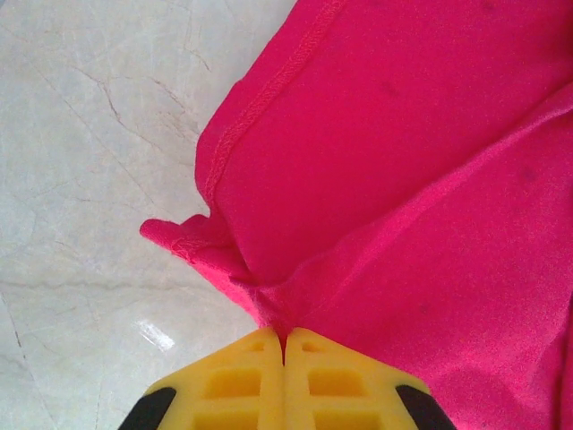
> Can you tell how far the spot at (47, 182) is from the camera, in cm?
Roughly 20.0 cm.
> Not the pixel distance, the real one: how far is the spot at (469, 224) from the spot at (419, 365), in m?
Around 0.076 m, point to point.
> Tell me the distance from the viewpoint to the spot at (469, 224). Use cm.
I'd estimate 18.3 cm.
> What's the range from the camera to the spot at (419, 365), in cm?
17.3 cm.
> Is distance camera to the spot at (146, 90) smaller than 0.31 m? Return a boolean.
True
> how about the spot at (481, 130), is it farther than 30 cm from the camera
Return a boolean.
False
